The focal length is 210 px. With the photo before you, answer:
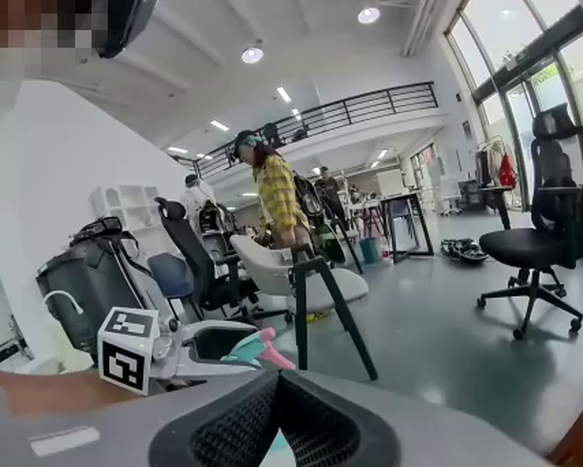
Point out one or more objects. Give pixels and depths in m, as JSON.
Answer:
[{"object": "spray bottle", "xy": [253, 346], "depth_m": 0.213}]

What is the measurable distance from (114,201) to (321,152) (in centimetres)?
520.8

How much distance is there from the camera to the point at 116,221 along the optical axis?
1263 mm

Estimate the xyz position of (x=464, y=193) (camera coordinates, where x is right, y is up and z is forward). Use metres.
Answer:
(4.288, 1.132, 4.355)

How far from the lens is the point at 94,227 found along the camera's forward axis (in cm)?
110.7

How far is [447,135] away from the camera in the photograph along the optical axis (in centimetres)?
500.7

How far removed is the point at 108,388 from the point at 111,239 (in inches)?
57.25

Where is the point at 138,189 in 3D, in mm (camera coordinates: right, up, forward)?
(-2220, 720, 2613)

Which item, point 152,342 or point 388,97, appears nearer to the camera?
point 152,342

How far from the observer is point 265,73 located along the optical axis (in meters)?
5.874

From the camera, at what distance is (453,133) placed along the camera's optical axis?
182.74 inches

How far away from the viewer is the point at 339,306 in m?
0.750

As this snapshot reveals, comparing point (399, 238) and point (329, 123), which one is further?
point (329, 123)

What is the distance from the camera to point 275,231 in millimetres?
1347

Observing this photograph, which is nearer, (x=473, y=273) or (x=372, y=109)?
(x=473, y=273)

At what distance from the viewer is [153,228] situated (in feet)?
9.215

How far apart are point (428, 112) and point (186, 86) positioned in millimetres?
7208

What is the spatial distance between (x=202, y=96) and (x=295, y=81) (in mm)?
3064
